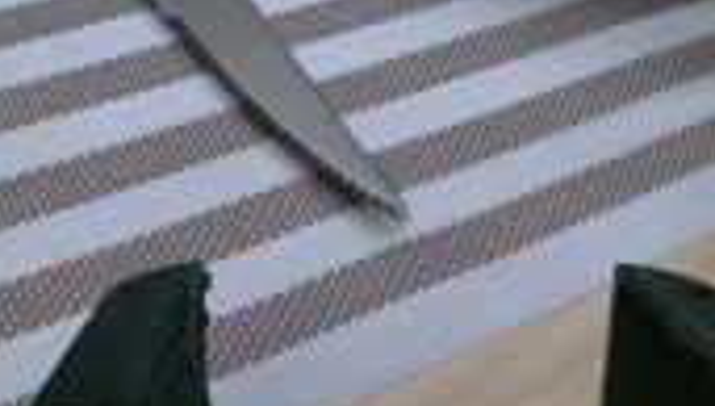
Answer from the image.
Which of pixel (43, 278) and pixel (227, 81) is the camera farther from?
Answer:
Pixel (227, 81)
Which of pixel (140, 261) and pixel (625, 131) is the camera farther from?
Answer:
Pixel (625, 131)
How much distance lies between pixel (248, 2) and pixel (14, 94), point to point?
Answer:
Approximately 2.3 in
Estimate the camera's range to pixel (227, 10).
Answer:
Approximately 8.4 in
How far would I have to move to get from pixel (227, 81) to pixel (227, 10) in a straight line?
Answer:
Approximately 0.8 in
